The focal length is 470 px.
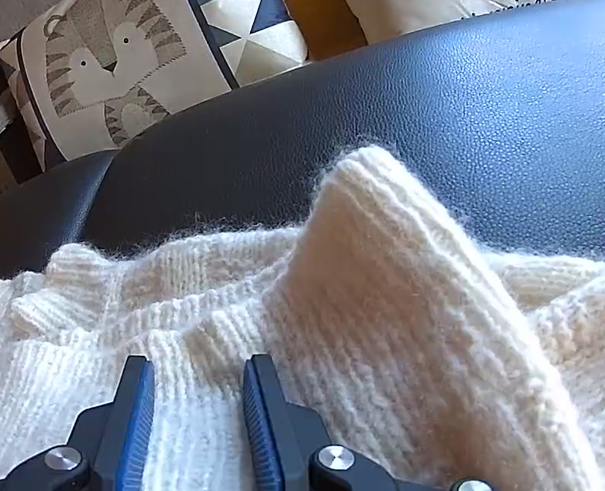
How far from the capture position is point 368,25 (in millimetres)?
594

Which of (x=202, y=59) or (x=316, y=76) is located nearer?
(x=316, y=76)

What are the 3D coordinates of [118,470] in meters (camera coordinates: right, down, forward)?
(-0.031, 0.041, 0.072)

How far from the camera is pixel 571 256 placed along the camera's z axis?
0.14 metres

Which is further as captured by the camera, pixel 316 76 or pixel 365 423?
pixel 316 76

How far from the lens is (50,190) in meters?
0.32

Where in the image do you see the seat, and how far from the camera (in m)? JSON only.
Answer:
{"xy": [588, 95], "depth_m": 0.186}

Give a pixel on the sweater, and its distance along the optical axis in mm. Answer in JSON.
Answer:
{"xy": [406, 322], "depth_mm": 112}

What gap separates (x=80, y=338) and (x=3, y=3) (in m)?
0.88

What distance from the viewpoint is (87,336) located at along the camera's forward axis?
0.15 m

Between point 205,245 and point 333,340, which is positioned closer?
point 333,340

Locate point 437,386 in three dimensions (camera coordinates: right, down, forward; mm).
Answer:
(32, 32, 102)

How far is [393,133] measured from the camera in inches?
8.45

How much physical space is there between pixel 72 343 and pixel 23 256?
155 mm

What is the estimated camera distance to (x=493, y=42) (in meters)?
0.24

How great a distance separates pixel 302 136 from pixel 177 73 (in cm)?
47.5

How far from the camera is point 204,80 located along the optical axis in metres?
0.64

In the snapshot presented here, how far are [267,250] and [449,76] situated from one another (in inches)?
5.82

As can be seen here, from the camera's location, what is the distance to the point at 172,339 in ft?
0.44
